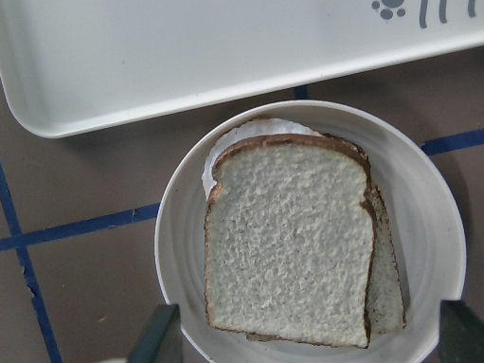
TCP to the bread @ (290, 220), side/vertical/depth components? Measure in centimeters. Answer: left by 0.3 centimeters, up by 1.0 centimeters, forward by 10.2 centimeters
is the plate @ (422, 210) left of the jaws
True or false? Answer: false
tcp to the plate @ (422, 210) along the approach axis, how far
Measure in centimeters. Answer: 12.0 centimeters
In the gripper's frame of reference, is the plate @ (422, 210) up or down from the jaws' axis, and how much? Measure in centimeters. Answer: up by 1.2 centimeters
